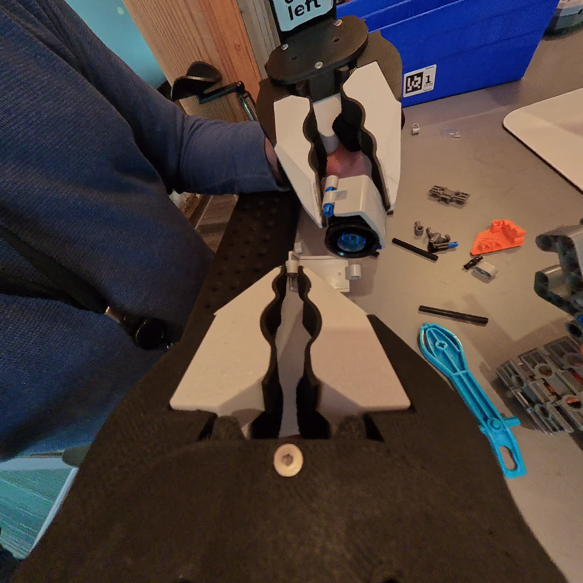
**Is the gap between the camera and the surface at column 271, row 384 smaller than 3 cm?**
Nope

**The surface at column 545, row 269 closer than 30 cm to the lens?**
Yep

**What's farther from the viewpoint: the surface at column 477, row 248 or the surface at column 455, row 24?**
The surface at column 455, row 24

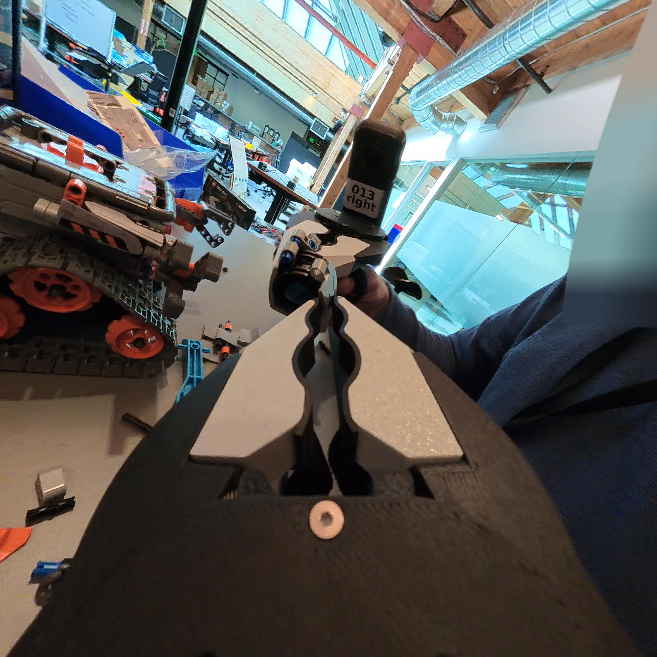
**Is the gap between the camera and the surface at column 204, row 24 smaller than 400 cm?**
Nope

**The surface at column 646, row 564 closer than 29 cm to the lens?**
Yep

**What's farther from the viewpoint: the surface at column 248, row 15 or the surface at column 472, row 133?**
The surface at column 248, row 15

